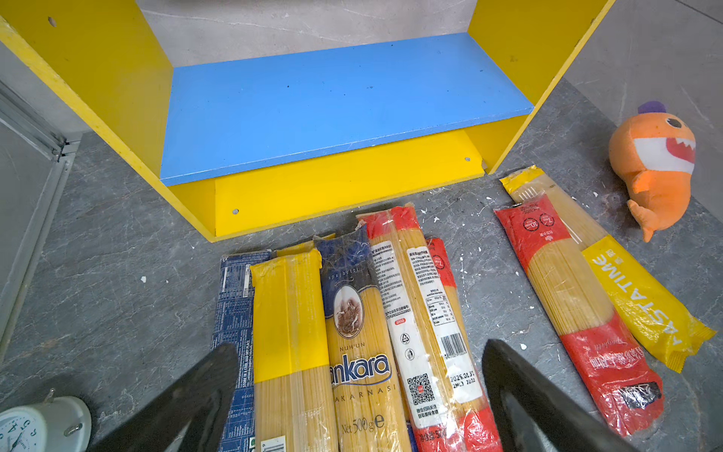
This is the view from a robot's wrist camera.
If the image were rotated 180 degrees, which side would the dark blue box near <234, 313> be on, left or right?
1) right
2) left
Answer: 1)
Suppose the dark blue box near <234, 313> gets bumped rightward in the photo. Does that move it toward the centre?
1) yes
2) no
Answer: 1)
